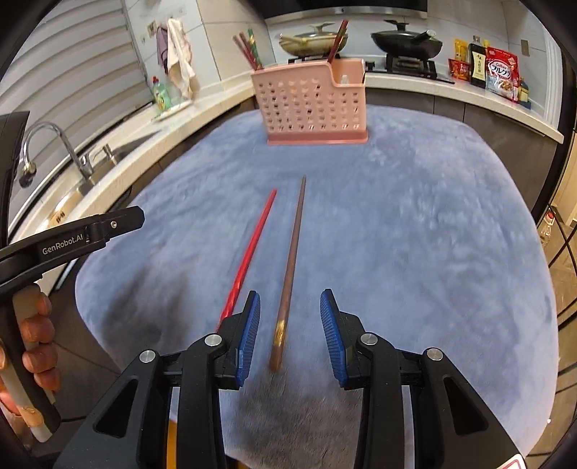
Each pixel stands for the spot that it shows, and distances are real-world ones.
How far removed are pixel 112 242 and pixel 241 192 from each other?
0.250 metres

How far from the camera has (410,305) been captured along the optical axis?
0.162 meters

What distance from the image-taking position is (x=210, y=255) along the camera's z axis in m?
0.236

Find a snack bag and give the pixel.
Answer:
[501, 74]

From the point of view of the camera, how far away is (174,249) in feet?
0.835

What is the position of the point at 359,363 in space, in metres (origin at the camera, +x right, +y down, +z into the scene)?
(0.025, 0.043, 0.069)

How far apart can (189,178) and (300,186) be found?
8.49 inches

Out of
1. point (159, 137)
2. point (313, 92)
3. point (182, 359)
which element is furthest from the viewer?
point (159, 137)

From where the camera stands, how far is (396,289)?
0.174m

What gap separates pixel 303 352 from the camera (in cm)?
15.6

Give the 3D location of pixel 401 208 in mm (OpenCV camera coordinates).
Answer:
(127, -38, 231)

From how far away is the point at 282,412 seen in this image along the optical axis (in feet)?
0.415

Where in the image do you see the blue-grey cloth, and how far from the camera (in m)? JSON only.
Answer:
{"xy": [415, 235], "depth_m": 0.204}

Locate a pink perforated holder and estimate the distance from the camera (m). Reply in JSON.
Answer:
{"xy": [312, 103], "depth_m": 0.305}

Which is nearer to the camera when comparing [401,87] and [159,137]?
[159,137]

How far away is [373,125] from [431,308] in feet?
1.240

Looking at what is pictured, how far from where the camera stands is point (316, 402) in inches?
5.06

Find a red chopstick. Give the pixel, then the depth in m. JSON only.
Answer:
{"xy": [251, 249], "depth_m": 0.227}

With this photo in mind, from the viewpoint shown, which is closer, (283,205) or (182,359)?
(182,359)

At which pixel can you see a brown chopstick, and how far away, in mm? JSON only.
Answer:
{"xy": [292, 260], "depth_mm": 213}

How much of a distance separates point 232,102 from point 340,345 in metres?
0.804

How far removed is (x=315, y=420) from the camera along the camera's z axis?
12.0cm
